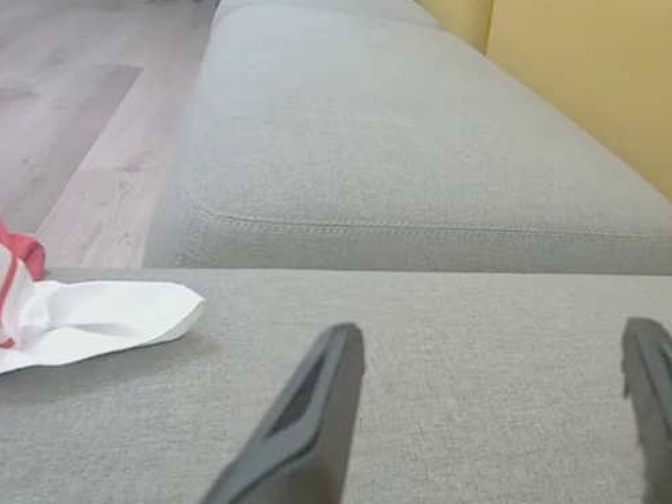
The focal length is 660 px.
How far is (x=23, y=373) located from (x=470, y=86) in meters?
0.802

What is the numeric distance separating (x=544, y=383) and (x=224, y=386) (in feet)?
0.502

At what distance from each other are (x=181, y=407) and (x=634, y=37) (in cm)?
86.3

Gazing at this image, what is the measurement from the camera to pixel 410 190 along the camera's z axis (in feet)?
2.071

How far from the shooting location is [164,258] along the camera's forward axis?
24.51 inches

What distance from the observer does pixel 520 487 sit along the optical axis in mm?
256

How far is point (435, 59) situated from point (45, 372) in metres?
0.968

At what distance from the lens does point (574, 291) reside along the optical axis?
0.434 metres

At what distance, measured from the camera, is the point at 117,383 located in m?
0.316

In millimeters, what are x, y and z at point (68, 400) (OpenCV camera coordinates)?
(-111, 63, 305)

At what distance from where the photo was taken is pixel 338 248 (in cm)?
59.2

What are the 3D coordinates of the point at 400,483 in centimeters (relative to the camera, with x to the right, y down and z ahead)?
(2.5, 9.2, 26.0)

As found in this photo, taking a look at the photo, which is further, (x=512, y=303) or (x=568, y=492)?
(x=512, y=303)

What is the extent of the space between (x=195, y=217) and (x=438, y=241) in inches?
8.30

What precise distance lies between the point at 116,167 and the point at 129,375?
131.0 cm

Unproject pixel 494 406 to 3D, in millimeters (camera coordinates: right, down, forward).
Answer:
(74, 73, 301)

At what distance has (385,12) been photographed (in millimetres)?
1651

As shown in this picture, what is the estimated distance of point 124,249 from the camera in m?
1.223

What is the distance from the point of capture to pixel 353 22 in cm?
140.0

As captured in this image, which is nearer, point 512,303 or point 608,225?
point 512,303

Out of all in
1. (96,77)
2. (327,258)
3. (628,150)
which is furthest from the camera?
(96,77)

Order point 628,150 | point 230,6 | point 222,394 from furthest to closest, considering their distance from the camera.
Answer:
point 230,6, point 628,150, point 222,394

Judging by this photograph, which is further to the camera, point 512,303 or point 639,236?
point 639,236
